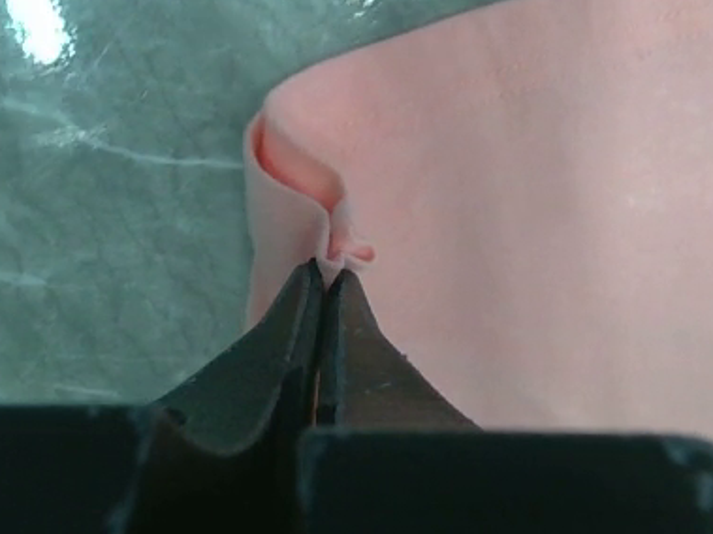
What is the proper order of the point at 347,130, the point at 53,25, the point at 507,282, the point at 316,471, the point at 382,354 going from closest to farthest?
1. the point at 316,471
2. the point at 382,354
3. the point at 53,25
4. the point at 347,130
5. the point at 507,282

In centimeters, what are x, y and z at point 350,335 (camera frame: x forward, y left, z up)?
(10.6, 0.1, -1.0)

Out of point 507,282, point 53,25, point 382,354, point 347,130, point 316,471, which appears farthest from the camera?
point 507,282

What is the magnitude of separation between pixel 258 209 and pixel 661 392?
0.452 feet

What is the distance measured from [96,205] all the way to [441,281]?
0.09 meters

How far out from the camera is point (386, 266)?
19.9 centimetres

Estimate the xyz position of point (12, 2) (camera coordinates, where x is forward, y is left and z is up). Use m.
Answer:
(0.159, 0.077, 0.059)

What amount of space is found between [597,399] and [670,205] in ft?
0.21

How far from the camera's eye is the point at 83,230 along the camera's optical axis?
182mm

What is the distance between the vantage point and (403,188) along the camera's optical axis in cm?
19.1

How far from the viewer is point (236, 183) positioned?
0.18 meters

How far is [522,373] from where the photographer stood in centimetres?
22.0

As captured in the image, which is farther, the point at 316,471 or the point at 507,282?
the point at 507,282

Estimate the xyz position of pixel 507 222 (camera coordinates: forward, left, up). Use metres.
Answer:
(0.200, -0.041, 0.012)

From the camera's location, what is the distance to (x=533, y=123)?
18.9cm

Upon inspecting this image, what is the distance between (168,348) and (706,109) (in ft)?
0.52

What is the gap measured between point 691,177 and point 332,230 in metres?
0.10

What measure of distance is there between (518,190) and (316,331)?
10.2 centimetres

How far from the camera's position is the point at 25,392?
19.6cm

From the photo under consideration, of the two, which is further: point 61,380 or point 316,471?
point 61,380

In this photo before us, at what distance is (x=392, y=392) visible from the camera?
8.7 cm

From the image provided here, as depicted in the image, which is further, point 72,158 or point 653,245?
point 653,245

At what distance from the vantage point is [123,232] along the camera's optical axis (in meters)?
0.18
